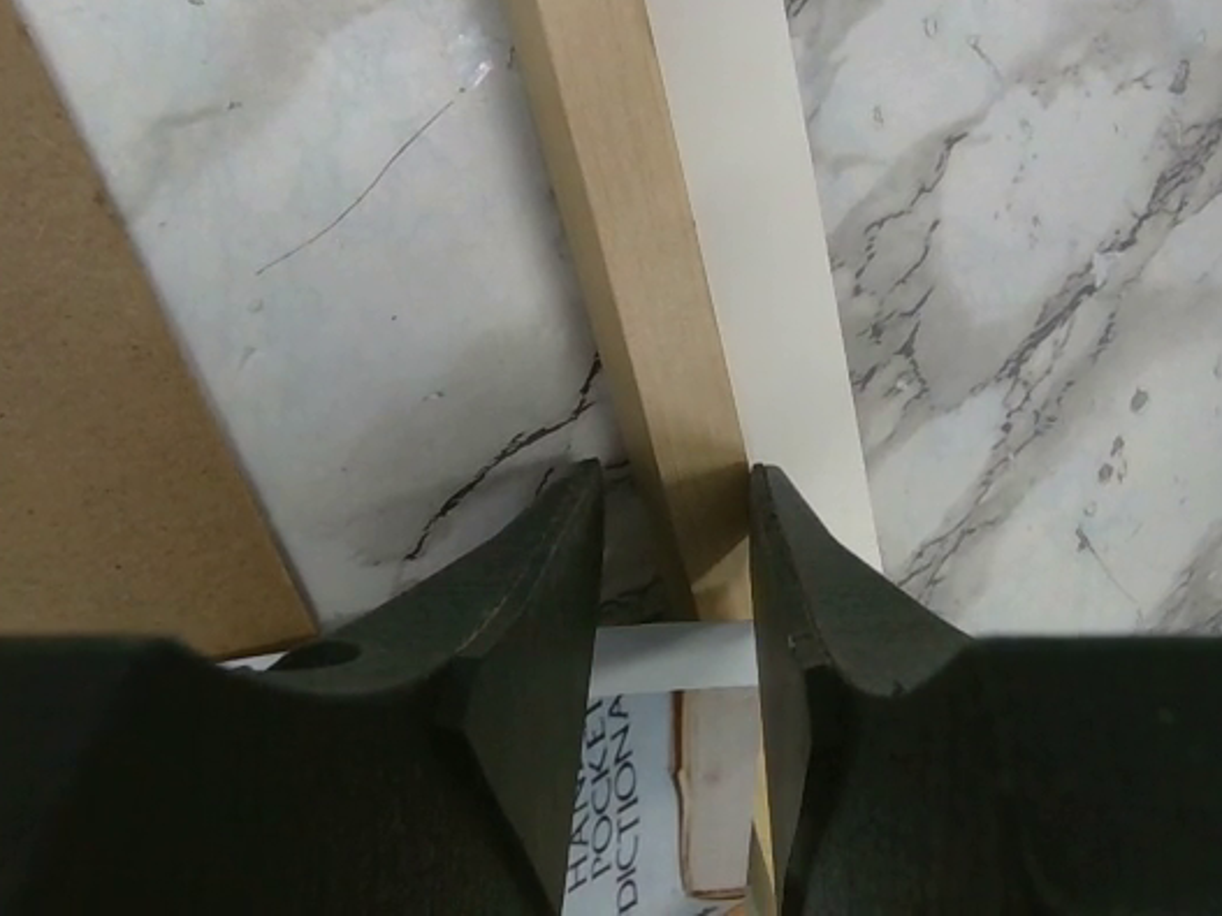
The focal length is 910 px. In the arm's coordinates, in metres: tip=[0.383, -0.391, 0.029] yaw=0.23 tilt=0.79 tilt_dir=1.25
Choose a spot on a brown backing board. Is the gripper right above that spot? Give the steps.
Brown backing board: at (112, 511)
Going straight down, the gripper lands at: (673, 485)
Error right in the image ≈ -0.079 m
Error up in the image ≈ 0.006 m (measured parallel to the ground, though from here the point appears below the landing spot)
Image right, in the arm's axes = (cos(yaw), sin(yaw)) = (cos(0.23), sin(0.23)) = (0.974, 0.228)
Image up, in the arm's axes = (-sin(yaw), cos(yaw)) = (-0.228, 0.974)
Move = error right · image right + error up · image up = -0.079 · (0.974, 0.228) + 0.006 · (-0.228, 0.974) = (-0.078, -0.012) m
New position = tip + move = (0.383, -0.391) + (-0.078, -0.012) = (0.305, -0.403) m
Length of the move = √((-0.078)² + (-0.012)²) = 0.079 m
Lined up (within 0.02 m)? 0.079 ≥ 0.02, so no
